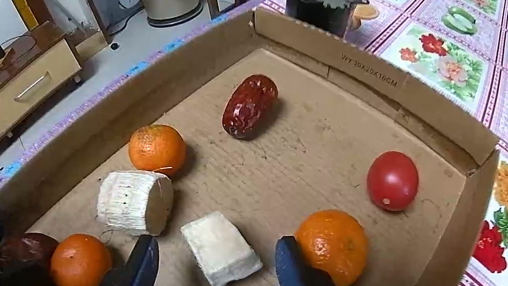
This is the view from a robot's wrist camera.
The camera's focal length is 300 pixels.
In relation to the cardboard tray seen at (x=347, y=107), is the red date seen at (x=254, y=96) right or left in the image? left
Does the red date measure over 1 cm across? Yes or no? yes
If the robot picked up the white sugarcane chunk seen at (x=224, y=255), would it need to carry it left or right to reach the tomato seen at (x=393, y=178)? right
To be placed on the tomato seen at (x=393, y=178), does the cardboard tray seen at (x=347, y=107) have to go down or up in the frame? down
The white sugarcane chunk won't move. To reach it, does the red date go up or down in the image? down
